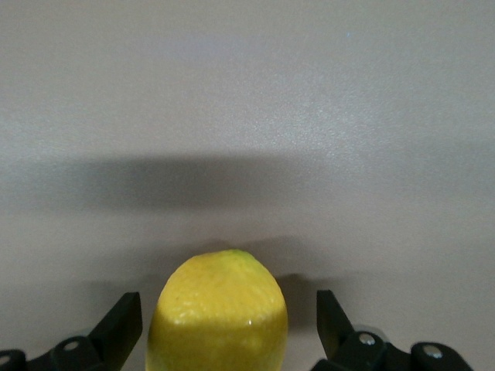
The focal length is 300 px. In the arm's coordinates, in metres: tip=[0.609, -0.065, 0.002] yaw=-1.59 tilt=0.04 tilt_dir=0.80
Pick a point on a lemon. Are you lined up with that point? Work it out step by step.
Lemon: at (218, 313)
Spot straight below the gripper: (229, 295)
Offset right in the picture ≈ 0.000 m
Offset up in the picture ≈ 0.015 m (measured in the arm's xy plane; from this camera angle, the point appears below the landing spot)
Picture right, in the arm's axes = (cos(yaw), sin(yaw)) = (cos(-1.59), sin(-1.59)) = (-0.019, -1.000)
Picture up, in the arm's axes = (-sin(yaw), cos(yaw)) = (1.000, -0.019)
Move = offset right · picture right + offset up · picture up = 0.000 · (-0.019, -1.000) + 0.015 · (1.000, -0.019) = (0.015, 0.000) m
Target = tip + move = (0.609, -0.065) + (0.015, 0.000) = (0.624, -0.065) m
Distance to move = √(0.015² + 0.000²) = 0.015 m
Lined up (within 0.02 m)? 0.015 < 0.02, so yes
